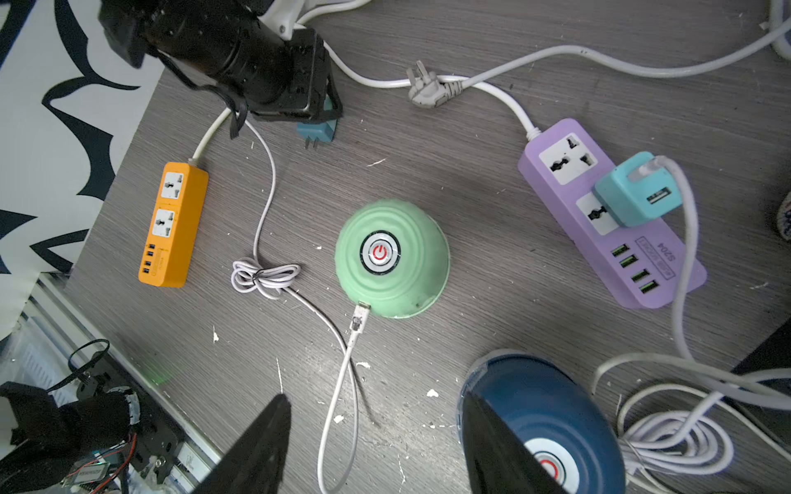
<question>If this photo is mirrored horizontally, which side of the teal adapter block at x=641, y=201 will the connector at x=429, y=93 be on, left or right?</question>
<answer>right</answer>
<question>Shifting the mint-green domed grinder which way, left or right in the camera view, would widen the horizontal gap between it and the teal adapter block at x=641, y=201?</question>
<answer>left</answer>
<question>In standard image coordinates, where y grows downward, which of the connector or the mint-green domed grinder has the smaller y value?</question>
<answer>the connector</answer>
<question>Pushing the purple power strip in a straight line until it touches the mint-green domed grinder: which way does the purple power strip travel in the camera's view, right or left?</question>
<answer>left</answer>
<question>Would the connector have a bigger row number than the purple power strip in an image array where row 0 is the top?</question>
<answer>no</answer>
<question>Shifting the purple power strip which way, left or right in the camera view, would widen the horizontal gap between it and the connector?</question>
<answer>right</answer>
